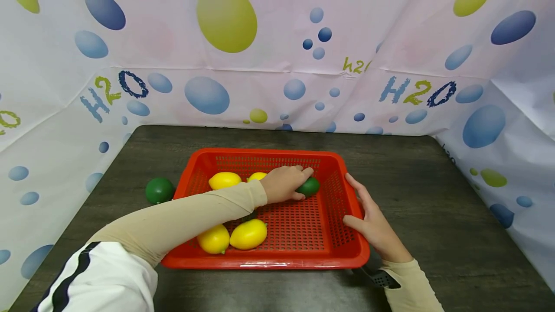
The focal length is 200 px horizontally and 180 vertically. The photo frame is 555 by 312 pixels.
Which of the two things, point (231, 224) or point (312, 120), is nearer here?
point (231, 224)

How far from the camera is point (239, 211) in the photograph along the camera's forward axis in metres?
0.348

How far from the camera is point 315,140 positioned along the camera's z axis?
2.216 feet

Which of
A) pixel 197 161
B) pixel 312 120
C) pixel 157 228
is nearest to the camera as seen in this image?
pixel 157 228

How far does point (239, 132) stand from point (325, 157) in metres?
0.308

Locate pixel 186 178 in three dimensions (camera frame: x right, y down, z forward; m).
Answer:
(-0.188, 0.051, 0.417)

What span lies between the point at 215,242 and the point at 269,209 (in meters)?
0.148

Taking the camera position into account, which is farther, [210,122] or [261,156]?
[210,122]

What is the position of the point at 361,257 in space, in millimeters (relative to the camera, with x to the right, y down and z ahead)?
(138, 187, 337)

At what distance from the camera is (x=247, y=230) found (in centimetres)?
40.3

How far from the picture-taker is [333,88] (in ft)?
1.780

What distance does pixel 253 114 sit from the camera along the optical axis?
0.617 m

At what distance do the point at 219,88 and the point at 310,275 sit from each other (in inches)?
21.10

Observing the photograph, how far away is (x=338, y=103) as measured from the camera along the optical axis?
0.579 m

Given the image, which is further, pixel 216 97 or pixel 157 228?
pixel 216 97

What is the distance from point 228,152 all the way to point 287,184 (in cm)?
17.8

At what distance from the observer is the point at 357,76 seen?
0.501m

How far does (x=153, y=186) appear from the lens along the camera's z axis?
0.464m

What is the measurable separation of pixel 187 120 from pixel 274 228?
453 mm

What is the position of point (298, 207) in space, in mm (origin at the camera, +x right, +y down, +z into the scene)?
(48, 140, 496)

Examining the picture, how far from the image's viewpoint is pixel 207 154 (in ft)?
1.542

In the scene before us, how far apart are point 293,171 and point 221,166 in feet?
0.632

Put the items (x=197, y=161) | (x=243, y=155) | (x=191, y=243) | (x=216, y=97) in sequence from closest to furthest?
(x=191, y=243)
(x=197, y=161)
(x=243, y=155)
(x=216, y=97)
